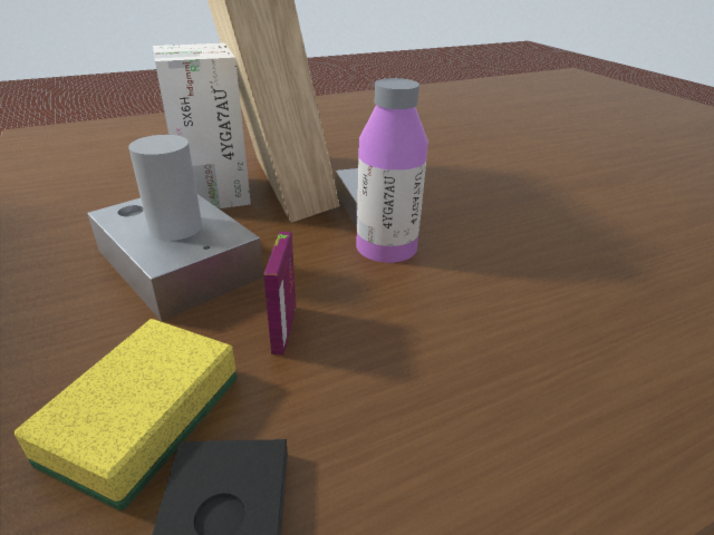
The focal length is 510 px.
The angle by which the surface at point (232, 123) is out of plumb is 0 deg.
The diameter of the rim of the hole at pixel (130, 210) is 0.019 m.
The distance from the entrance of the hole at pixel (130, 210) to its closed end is 0.005 m.
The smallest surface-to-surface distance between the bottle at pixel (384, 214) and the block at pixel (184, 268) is 0.080 m.
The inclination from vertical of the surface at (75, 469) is 1 deg.
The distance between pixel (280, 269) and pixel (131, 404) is 0.099 m.
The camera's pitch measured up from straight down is 56 deg.
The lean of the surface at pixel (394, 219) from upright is 0 deg.
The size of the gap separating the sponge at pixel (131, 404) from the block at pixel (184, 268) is 0.028 m.
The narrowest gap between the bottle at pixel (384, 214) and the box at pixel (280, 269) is 0.081 m.
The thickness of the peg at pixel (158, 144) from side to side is 0.037 m.
